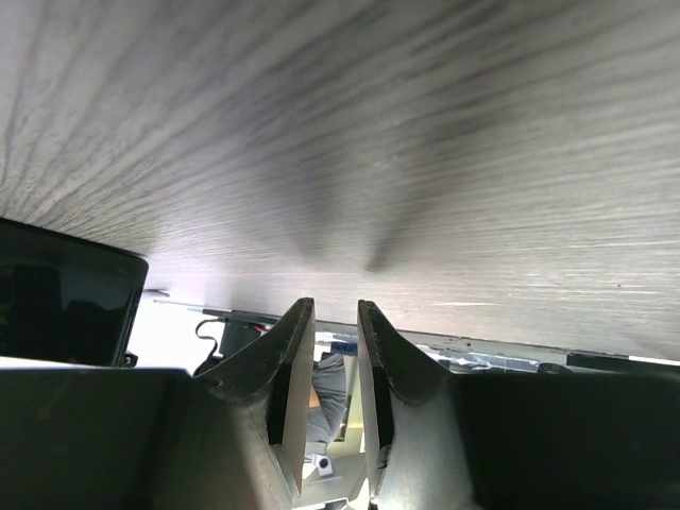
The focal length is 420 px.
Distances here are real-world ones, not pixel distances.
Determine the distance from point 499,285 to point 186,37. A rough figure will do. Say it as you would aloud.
eleven centimetres

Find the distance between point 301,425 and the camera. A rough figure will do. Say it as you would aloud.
eleven centimetres

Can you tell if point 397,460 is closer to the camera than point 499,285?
yep

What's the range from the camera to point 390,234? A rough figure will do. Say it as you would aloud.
nine centimetres

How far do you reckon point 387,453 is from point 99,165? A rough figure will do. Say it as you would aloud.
seven centimetres

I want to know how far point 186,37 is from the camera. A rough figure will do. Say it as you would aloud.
four centimetres

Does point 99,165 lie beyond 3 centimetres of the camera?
yep

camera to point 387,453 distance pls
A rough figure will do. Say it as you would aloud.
six centimetres

